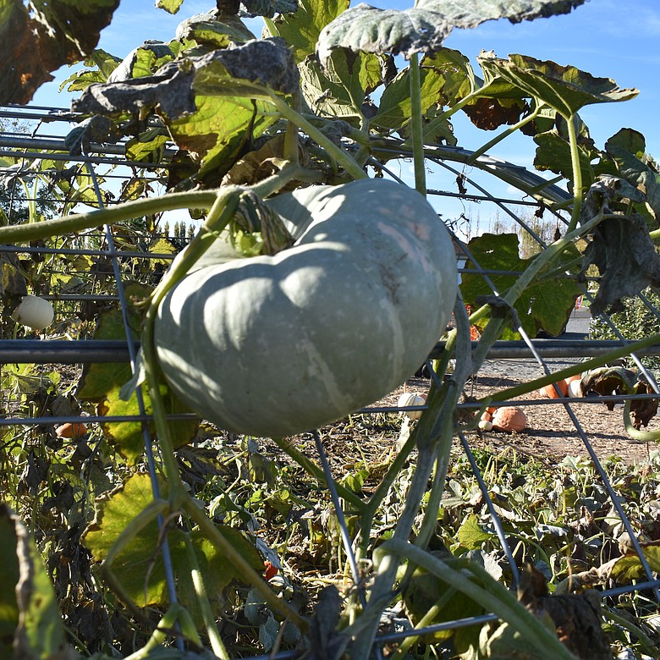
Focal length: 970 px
The pumpkin stem @ column 257, row 228 to the pale green pumpkin @ column 312, row 310, how far? Answer in a sentence. The 3D distance between the pumpkin stem @ column 257, row 228 and the pale green pumpkin @ column 312, row 310 comes to 3.4 inches.
The surface at column 334, row 376 to the surface at column 174, row 346, how far? Answer in a sentence. The 3D distance between the surface at column 334, row 376 and the surface at column 174, row 346 comes to 5.1 inches.
The surface at column 214, row 360 to the surface at column 346, row 354, how far? Answer in a sentence. The 3D distance between the surface at column 214, row 360 and the surface at column 346, row 354 comes to 3.9 inches.
Estimate depth: the pumpkin stem @ column 257, row 228. Answer in a sentence. The distance between the lens and the pumpkin stem @ column 257, row 228 is 29.6 inches.
